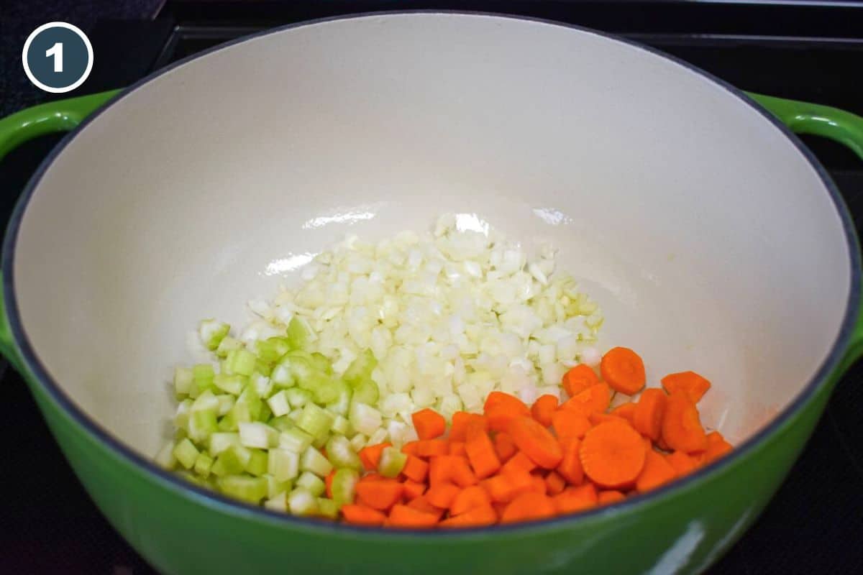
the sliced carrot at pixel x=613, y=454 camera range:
0.471 m
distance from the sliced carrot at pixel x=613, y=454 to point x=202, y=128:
0.216 m
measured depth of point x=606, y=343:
0.541 m
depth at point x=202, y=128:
0.540 m
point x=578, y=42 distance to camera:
0.535 m
